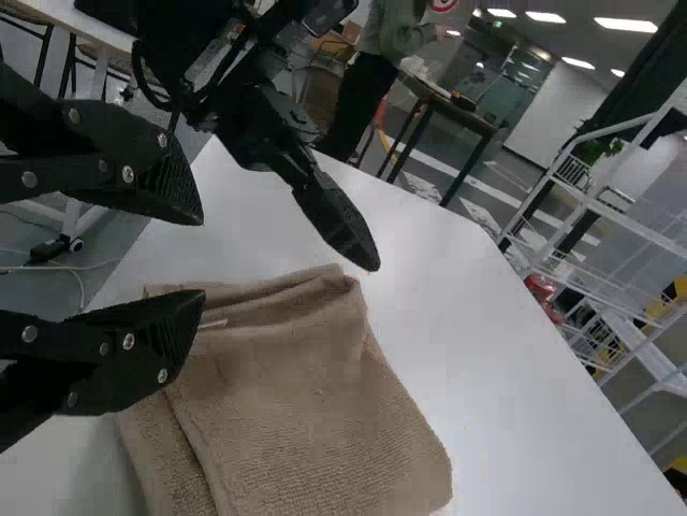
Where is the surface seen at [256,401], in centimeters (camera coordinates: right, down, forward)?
(-6.1, 9.7, 28.0)

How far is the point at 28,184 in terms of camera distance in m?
0.11

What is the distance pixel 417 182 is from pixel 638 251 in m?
2.61

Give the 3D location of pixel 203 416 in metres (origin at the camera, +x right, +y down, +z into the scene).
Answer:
(-0.088, 0.098, 0.256)

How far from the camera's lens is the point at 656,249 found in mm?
2005

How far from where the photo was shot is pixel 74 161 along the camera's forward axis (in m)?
0.12

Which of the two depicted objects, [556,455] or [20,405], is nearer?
[20,405]

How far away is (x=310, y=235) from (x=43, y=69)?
2.50 m

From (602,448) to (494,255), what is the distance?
1.433ft

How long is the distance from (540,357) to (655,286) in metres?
2.02

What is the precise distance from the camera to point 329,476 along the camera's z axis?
0.831ft

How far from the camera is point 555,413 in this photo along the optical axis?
1.540ft

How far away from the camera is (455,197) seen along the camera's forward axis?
478.7 cm

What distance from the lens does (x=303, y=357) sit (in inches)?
12.71

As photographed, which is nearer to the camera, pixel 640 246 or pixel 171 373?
pixel 171 373

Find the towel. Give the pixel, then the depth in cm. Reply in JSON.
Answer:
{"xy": [311, 409], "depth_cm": 29.2}

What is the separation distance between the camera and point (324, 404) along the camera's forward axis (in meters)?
0.30

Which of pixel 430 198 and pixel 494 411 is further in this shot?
pixel 430 198
